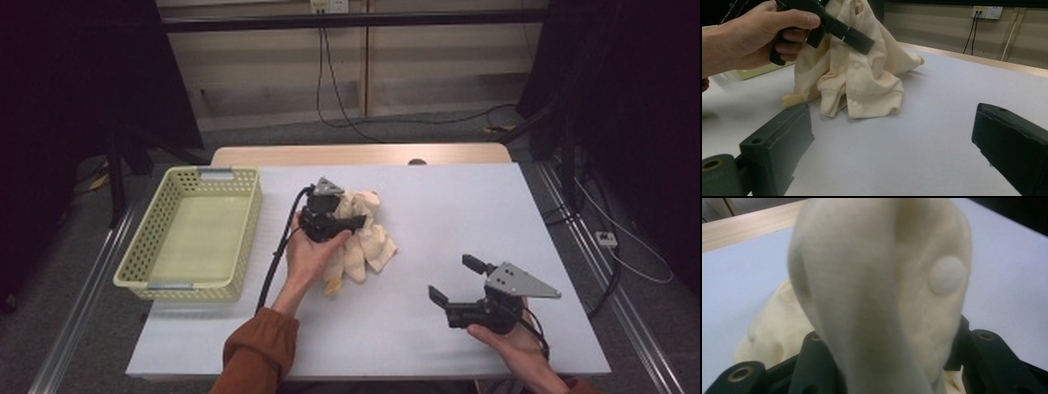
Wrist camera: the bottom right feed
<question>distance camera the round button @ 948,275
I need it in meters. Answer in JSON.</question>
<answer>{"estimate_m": 0.057}</answer>
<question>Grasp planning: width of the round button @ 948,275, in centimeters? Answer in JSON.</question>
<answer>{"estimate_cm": 1.3}</answer>
